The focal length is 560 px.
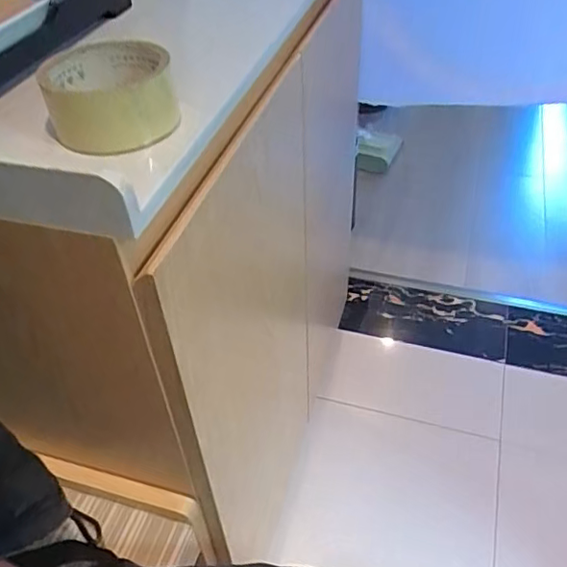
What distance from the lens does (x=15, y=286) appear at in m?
0.393

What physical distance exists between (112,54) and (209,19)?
0.136 meters

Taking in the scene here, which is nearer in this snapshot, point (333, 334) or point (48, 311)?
point (48, 311)

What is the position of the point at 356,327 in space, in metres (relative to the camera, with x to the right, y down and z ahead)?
(0.192, 0.116, 1.476)

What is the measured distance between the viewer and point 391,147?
210.5 cm

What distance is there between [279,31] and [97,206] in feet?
0.479

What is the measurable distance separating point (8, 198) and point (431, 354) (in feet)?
3.708

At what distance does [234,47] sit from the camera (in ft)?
1.440

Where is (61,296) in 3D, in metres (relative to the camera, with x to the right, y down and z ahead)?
(-0.154, 0.009, 0.387)

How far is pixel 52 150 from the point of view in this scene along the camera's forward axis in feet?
1.277

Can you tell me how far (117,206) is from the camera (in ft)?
0.996

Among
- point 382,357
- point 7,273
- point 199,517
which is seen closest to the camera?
point 7,273

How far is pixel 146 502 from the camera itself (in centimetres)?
56.3

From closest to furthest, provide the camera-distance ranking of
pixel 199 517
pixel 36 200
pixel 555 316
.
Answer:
pixel 36 200 < pixel 199 517 < pixel 555 316

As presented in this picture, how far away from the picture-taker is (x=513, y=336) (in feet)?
4.439

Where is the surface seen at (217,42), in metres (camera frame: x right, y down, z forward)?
(-0.056, -0.206, 0.477)

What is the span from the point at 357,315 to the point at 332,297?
8.8cm

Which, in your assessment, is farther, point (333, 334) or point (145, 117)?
point (333, 334)

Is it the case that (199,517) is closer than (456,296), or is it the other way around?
(199,517)

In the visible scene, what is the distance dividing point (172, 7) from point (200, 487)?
493 mm

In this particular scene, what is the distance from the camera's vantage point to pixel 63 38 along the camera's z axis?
500 millimetres

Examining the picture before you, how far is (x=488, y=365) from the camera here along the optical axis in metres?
1.299

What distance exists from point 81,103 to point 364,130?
1.594m
